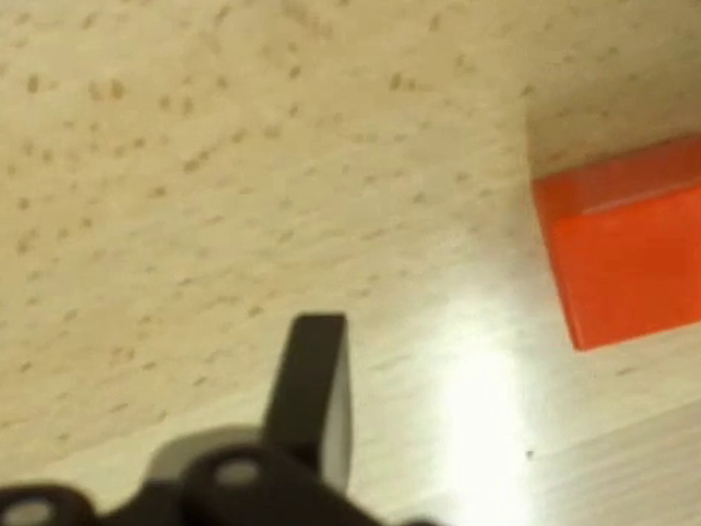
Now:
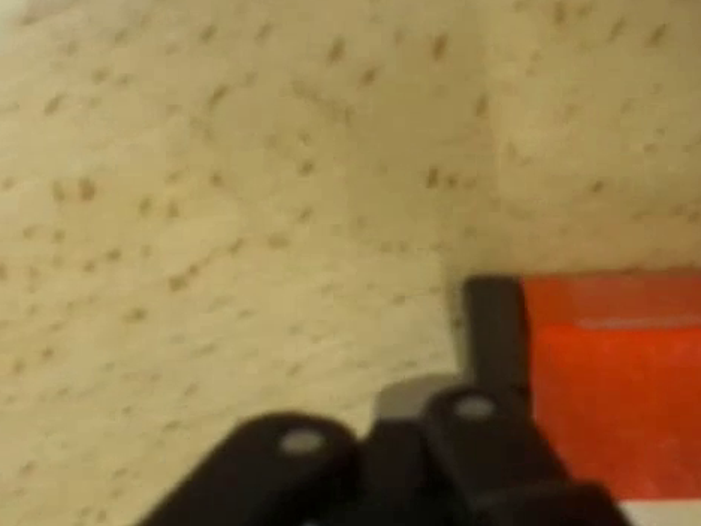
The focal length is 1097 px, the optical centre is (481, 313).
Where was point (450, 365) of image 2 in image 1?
[419, 233]
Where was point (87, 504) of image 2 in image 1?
[118, 344]
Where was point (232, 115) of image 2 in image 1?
[234, 30]
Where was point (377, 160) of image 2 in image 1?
[351, 67]
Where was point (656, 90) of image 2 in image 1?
[574, 12]
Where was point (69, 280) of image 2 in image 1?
[102, 163]
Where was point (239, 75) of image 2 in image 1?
out of view
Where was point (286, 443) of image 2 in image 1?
on the gripper
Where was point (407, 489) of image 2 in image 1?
on the gripper
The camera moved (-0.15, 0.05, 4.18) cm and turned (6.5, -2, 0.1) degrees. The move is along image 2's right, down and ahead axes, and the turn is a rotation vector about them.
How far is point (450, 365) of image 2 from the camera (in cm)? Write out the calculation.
Match in image 1: (419, 233)
Lens distortion: small
Corrected for the turn = (419, 233) rotated by (-6.5, 2, -0.1) degrees = (457, 358)
Parallax in x = 457 − 450 = 7 px, too small to triangulate
Estimated depth ≈ 16.5 cm
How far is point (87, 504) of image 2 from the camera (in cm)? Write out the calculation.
Match in image 1: (118, 344)
Lens distortion: small
Corrected for the turn = (118, 344) rotated by (-6.5, 2, -0.1) degrees = (157, 469)
Parallax in x = 157 − 87 = 70 px
Pixels from centre = 157 − 481 = -324 px
Depth = (focal length × move right − pixels from centre × move ahead) ÷ parallax = (1097 × (-0.15) − (-324) × 4.18) ÷ 70 = (-164.55 − (-1354.32)) ÷ 70 = 1189.77 ÷ 70 = 17.0 cm
